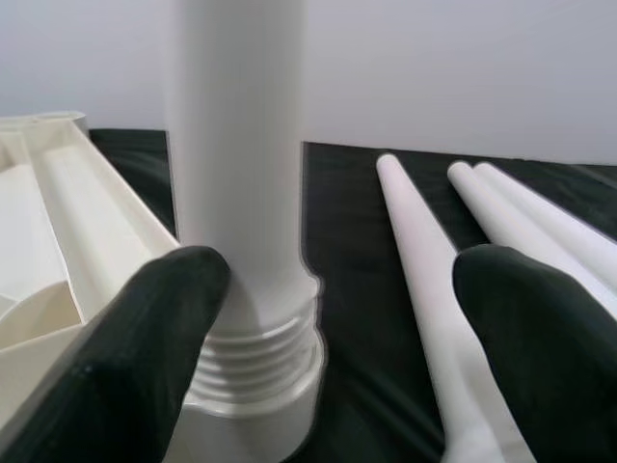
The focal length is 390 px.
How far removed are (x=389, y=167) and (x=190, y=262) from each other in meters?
0.319

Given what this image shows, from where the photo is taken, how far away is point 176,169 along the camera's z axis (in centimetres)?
9.7

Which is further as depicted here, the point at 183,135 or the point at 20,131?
the point at 20,131

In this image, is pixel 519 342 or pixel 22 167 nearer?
pixel 519 342

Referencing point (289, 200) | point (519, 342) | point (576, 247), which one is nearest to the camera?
point (519, 342)

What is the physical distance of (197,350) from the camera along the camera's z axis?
0.270 ft

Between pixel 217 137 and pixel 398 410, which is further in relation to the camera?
pixel 398 410

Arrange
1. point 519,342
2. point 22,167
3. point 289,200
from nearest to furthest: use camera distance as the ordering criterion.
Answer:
point 519,342
point 289,200
point 22,167

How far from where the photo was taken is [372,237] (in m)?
0.294

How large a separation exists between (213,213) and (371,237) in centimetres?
21.0

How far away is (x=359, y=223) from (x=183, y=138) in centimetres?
23.5

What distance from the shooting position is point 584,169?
47.3 cm

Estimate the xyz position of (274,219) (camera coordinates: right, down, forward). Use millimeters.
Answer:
(-9, -2, 103)

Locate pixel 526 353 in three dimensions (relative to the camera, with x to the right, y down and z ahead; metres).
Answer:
(0.040, 0.024, 0.072)

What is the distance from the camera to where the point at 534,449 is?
0.241ft

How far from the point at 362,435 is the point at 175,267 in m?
0.100

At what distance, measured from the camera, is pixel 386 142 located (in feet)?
1.645

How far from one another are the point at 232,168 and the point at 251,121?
0.012 meters

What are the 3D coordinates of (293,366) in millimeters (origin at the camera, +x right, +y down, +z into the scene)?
(-5, 41, 116)

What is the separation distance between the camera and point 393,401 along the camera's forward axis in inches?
5.96

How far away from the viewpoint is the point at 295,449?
0.128 meters

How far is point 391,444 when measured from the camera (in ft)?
0.442
